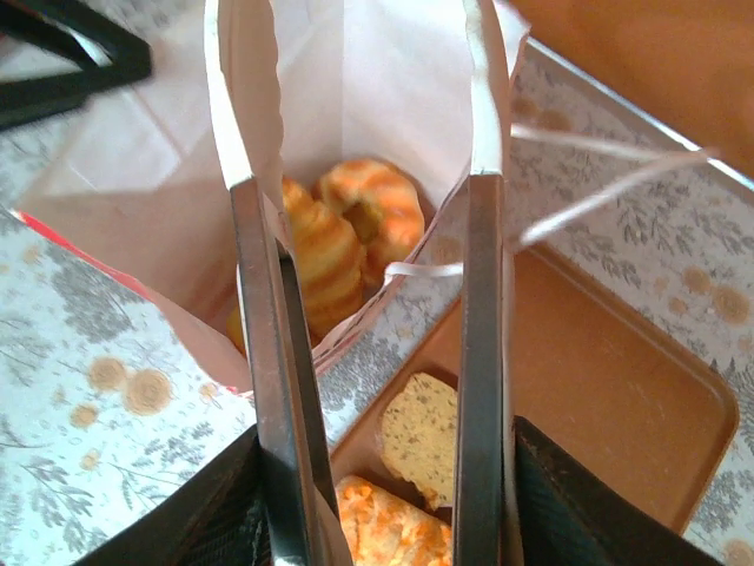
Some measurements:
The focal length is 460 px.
Since the loaf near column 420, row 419 won't move, the tray near column 608, row 386 must go to the left in the image to meet it.
Best lateral move for the gripper to line up with the croissant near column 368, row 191: left.
Along the image's vertical axis, the croissant is displaced from the loaf in this direction: up.
For the tray near column 608, row 386 versus the croissant in the camera frame, the vertical direction is down.
